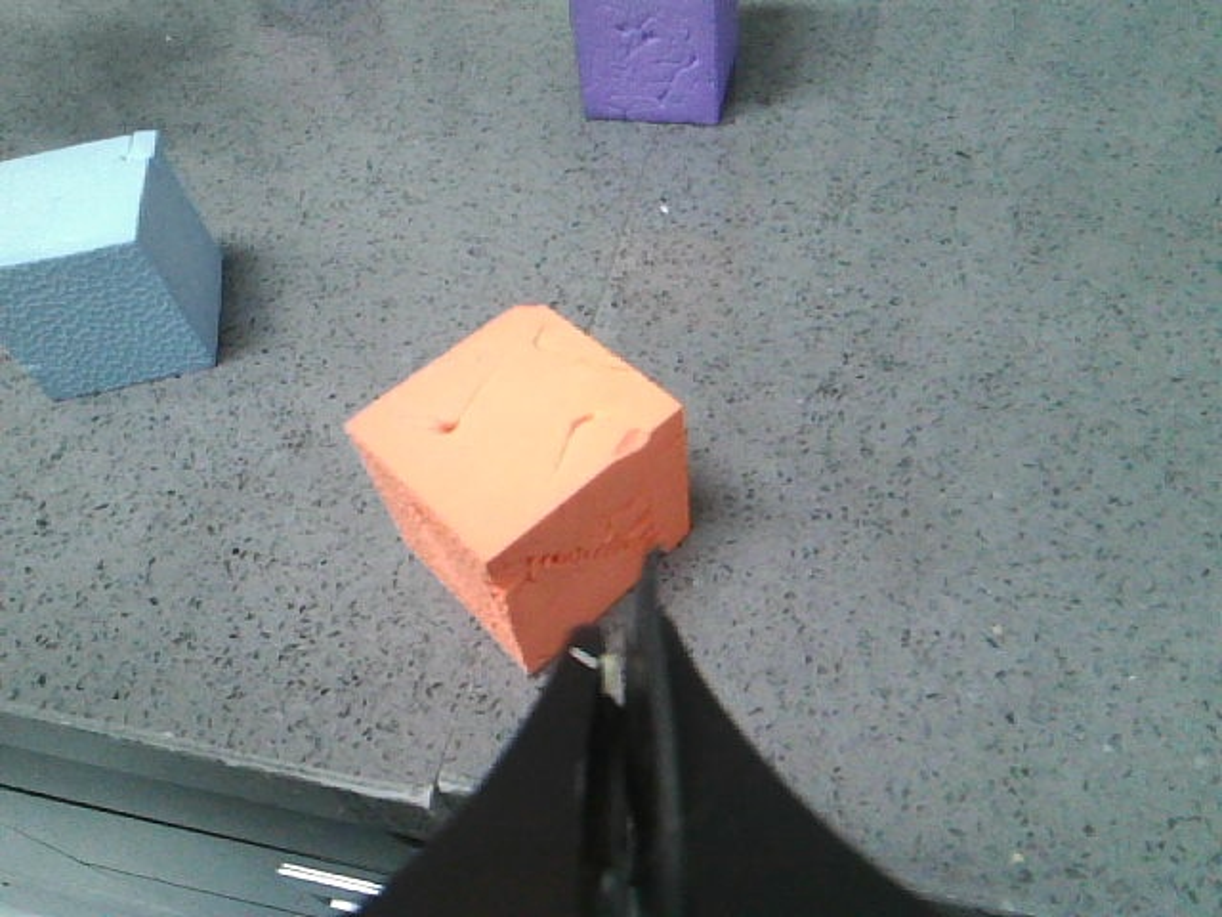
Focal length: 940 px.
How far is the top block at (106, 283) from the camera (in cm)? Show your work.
Physical size ≈ 8.2 cm
Edge pixels: (77, 145), (128, 382)
Size in the image = sqrt((128 - 77)^2 + (382 - 145)^2) = 242 px
Depth = focal length * physical size / size in the image = 940 * 8.2 / 242 = 31.9 cm
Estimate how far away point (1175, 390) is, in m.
0.290
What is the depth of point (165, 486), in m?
0.307
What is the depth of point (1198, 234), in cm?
33.0
